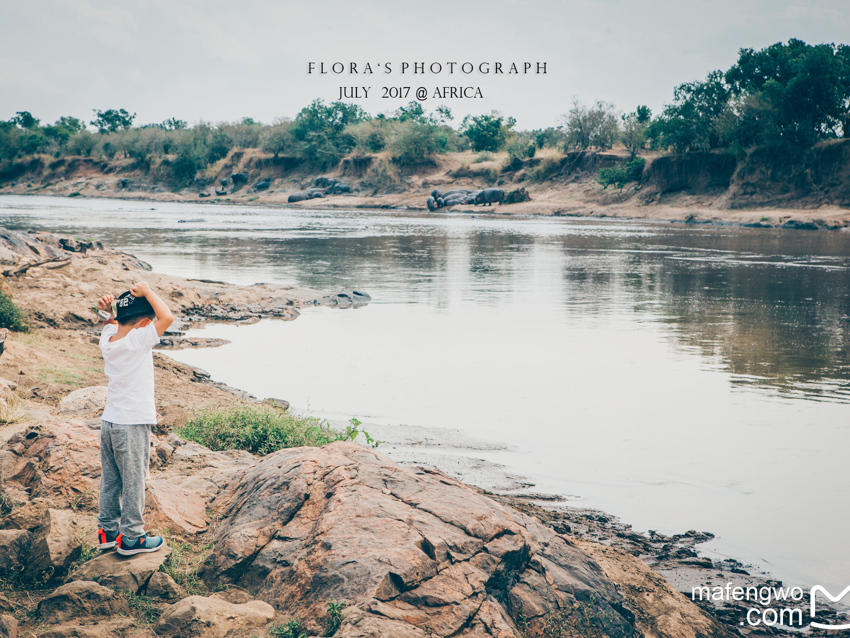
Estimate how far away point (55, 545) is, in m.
3.488
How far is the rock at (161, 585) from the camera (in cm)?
337.3
